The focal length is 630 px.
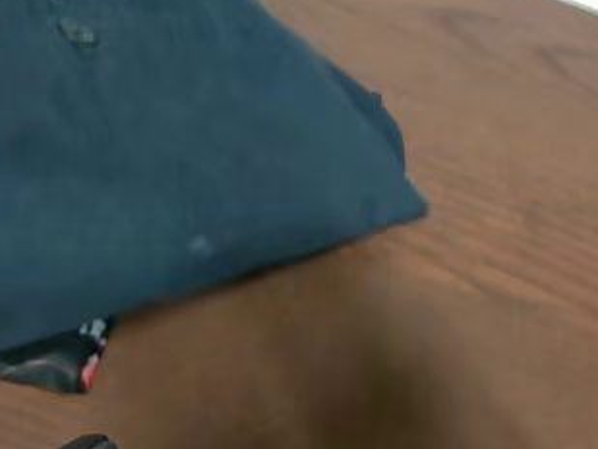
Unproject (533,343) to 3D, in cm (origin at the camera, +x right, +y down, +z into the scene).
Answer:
(12.1, 6.2, 30.8)

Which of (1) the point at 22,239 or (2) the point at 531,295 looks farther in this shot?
(2) the point at 531,295

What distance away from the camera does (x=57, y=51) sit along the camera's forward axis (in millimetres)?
282

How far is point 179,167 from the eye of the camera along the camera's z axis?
0.877ft

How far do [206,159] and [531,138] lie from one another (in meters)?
0.237

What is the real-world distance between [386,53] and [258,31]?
12.8 cm

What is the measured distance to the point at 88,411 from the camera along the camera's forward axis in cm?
27.0

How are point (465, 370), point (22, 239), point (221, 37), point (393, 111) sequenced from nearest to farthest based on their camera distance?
1. point (22, 239)
2. point (465, 370)
3. point (221, 37)
4. point (393, 111)

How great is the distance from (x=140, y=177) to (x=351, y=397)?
0.129m

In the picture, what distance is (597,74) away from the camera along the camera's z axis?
0.467m

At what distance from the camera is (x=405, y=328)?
0.307 metres

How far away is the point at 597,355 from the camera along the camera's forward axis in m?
0.307

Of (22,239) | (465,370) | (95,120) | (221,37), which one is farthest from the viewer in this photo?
(221,37)

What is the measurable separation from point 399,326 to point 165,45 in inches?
6.86

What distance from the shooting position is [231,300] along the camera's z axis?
308mm

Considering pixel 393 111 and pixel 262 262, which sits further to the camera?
pixel 393 111

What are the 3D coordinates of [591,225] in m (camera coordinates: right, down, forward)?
(0.180, 0.000, 0.364)

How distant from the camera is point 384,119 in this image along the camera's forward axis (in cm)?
36.4

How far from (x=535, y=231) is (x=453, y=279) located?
0.226 feet

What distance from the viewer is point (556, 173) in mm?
391

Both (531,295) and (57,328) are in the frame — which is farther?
(531,295)

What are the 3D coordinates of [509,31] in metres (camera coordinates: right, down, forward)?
(0.169, -0.155, 0.487)

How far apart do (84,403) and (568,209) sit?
28.3 centimetres
